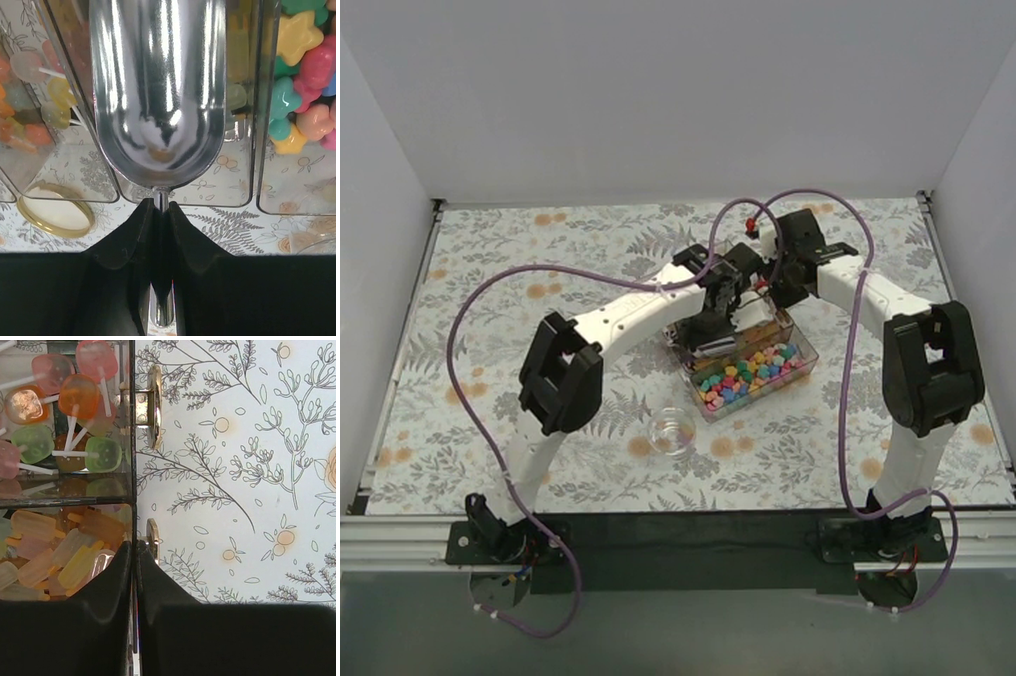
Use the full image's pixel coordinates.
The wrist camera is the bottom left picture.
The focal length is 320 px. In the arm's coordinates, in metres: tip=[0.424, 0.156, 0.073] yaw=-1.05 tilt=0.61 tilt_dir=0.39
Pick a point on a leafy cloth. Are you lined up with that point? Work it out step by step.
Leafy cloth: at (265, 471)
Spot straight below the gripper: (130, 529)
Offset right in the picture ~ 0.091 m
Offset up in the picture ~ 0.026 m
Picture right, in the arm's axes = (cos(yaw), sin(yaw)) = (cos(-1.05), sin(-1.05)) = (0.498, -0.867)
Picture up, in the arm's axes = (-sin(yaw), cos(yaw)) = (0.867, 0.498)
Move = offset right * picture right + offset up * picture up = 0.091 * (0.498, -0.867) + 0.026 * (0.867, 0.498) = (0.068, -0.066) m
New position = tip + move = (0.424, 0.156) + (0.068, -0.066) = (0.492, 0.090) m
Length of the move = sqrt(0.068**2 + (-0.066)**2) = 0.095 m
Lined up (within 0.02 m)? 0.095 >= 0.02, so no
